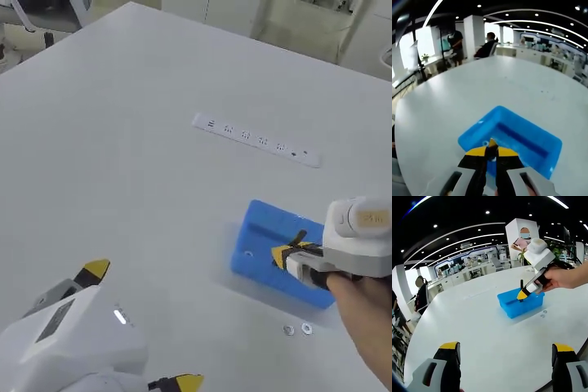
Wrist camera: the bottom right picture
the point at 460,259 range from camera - 483 centimeters
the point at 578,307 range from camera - 22 centimeters
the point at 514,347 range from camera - 19 centimeters
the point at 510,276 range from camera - 77 centimeters
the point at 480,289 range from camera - 67 centimeters
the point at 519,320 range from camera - 28 centimeters
